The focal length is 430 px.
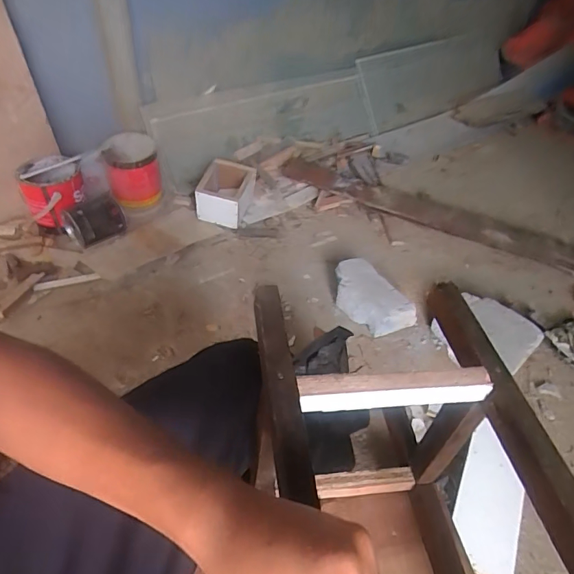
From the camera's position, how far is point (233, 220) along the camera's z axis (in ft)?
4.034

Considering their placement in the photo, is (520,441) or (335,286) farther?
(335,286)

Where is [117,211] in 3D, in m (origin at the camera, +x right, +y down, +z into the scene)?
(-0.450, -0.201, 1.140)

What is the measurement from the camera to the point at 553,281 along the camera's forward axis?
3.839 ft

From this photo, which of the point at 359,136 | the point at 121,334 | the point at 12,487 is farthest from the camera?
the point at 359,136

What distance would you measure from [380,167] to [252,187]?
547 mm

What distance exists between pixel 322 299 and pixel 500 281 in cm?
53.5

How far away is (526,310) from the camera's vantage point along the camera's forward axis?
1073 mm

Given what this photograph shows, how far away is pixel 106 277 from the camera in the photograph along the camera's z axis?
3.482 ft

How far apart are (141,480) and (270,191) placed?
4.096 feet

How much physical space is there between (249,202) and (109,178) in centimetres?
40.1

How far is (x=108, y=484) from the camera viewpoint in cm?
26.7

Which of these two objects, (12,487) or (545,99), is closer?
(12,487)

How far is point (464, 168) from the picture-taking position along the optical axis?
63.22 inches

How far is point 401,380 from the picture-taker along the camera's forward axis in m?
0.354

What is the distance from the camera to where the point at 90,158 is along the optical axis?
1.227 meters

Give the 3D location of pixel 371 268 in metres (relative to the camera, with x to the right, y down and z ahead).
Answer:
(0.209, -0.045, 1.068)

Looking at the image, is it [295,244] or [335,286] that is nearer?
[335,286]

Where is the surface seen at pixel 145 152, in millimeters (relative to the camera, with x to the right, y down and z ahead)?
(-391, -374, 1194)

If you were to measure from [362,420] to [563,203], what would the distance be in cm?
121.3

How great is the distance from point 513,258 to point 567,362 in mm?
356

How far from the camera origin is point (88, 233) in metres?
1.093

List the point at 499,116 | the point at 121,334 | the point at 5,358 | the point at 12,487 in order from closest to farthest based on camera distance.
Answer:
the point at 5,358
the point at 12,487
the point at 121,334
the point at 499,116
